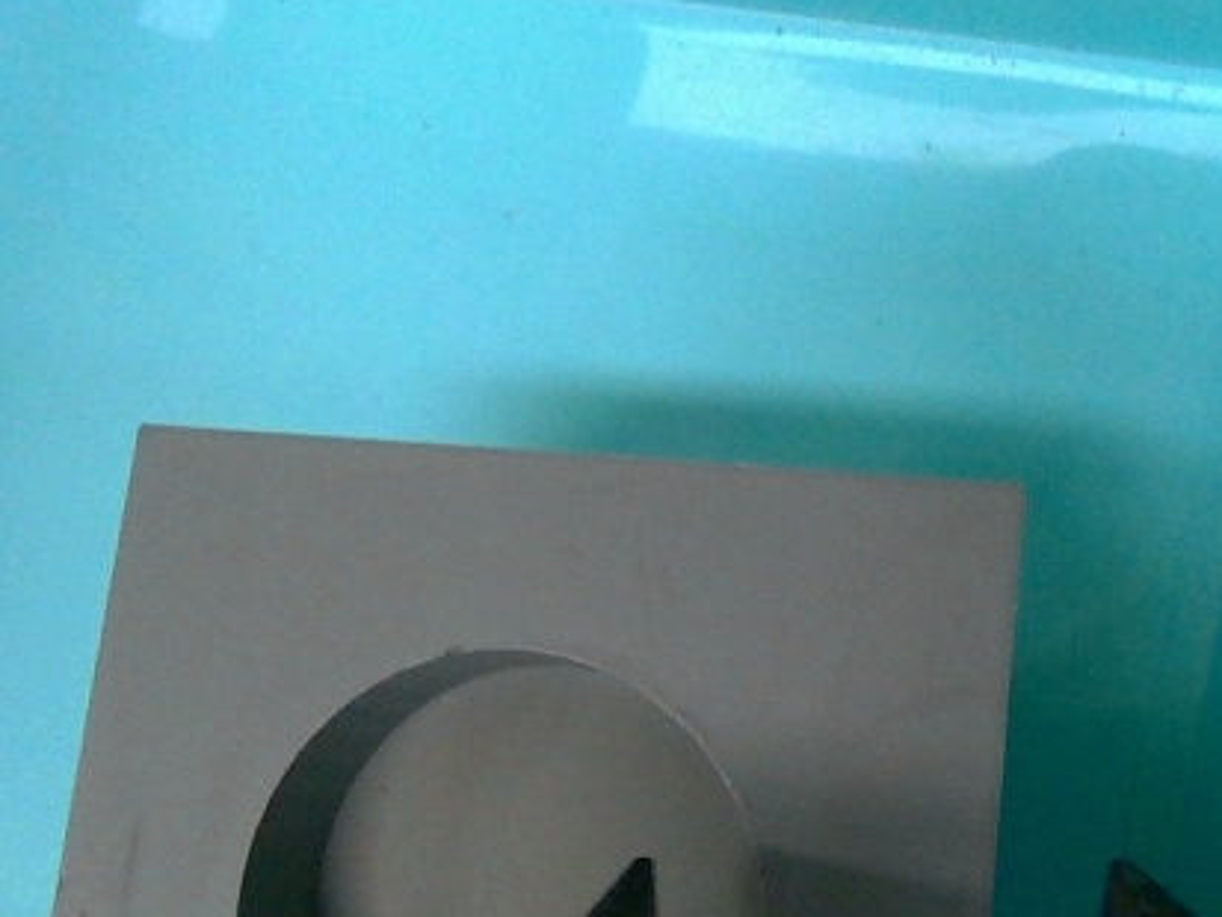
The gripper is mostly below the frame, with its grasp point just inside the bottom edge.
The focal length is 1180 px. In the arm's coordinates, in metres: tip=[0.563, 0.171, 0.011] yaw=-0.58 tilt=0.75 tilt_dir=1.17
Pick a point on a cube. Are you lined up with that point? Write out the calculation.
Cube: pixel (525, 788)
Going straight down, the gripper lands at: (854, 887)
Gap right in the image ≈ -0.034 m
Gap up in the image ≈ 0.010 m
Image right, in the arm's axes = (cos(yaw), sin(yaw)) = (cos(-0.58), sin(-0.58)) = (0.836, -0.548)
Image up, in the arm's axes = (-sin(yaw), cos(yaw)) = (0.548, 0.836)
Move = gap right × image right + gap up × image up = -0.034 × (0.836, -0.548) + 0.010 × (0.548, 0.836) = (-0.023, 0.027) m
Target = tip + move = (0.563, 0.171) + (-0.023, 0.027) = (0.540, 0.198) m
Length of the move = √((-0.023)² + 0.027²) = 0.035 m
Lined up (within 0.02 m)? 0.035 ≥ 0.02, so no
